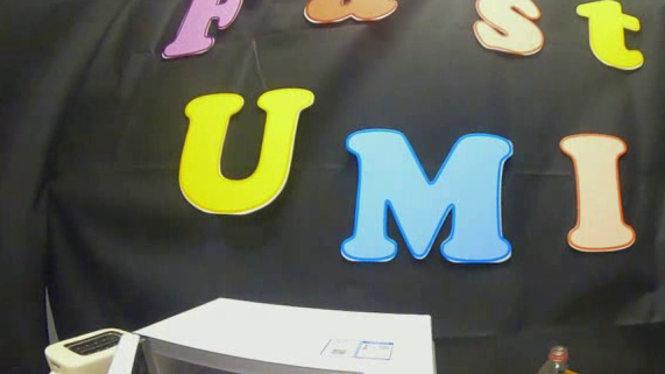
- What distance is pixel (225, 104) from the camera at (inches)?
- ~33.8in
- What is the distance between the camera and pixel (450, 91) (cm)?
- ~76.8cm
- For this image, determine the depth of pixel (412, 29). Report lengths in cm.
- ~81.7cm
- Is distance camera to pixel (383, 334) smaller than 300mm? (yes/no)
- no
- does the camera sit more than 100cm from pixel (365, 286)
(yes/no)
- no
